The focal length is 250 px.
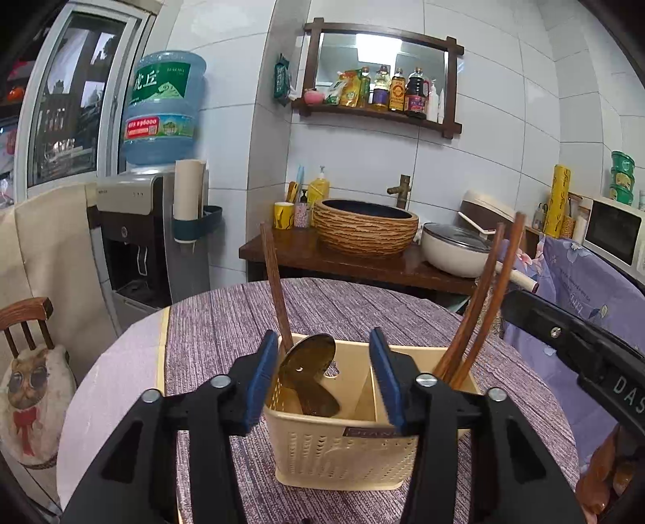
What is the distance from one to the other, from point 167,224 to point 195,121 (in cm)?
37.8

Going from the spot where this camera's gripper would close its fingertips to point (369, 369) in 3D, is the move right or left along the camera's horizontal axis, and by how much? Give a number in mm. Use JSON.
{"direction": "right", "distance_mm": 36}

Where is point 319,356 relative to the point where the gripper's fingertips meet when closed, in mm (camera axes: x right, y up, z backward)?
(-3, -23, -28)

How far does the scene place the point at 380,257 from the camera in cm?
79.1

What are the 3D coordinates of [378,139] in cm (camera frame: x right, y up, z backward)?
(24.6, 58.7, -97.9)

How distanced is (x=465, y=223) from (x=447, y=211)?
18.3cm

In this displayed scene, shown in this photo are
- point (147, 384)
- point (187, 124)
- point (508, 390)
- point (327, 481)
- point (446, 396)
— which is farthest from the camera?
point (187, 124)

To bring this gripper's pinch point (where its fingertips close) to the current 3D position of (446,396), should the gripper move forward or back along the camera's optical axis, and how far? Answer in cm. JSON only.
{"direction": "back", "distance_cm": 6.5}

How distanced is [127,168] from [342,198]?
37.11 inches

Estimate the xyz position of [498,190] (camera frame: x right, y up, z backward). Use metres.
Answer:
(0.869, 0.397, -0.952)

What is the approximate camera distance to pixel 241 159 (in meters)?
0.720

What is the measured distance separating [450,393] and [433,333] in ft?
1.393

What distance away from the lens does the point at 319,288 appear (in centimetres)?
56.7

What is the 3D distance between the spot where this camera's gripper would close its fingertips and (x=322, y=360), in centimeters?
4.3

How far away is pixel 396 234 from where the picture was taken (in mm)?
736

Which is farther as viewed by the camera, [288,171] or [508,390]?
[288,171]

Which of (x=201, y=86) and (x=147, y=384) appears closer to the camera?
(x=147, y=384)

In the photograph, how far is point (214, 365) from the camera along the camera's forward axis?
0.310m

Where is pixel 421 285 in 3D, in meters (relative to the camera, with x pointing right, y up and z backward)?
(0.299, -0.047, -0.714)

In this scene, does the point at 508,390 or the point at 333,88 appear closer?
the point at 508,390

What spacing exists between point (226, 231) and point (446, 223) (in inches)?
38.06

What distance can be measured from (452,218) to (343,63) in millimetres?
914

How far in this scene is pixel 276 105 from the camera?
78.9 cm

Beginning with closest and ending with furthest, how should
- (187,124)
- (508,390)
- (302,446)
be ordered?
(302,446)
(508,390)
(187,124)

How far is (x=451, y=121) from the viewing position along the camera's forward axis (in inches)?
33.27

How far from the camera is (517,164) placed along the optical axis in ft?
2.874

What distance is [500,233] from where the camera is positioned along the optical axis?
0.156 m
